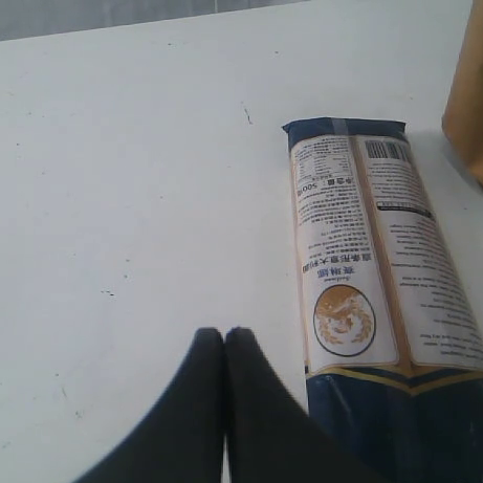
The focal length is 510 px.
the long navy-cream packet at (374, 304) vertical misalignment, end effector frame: 60 mm down
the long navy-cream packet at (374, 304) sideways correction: 80 mm right
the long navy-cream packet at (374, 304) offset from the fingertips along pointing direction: 137 mm
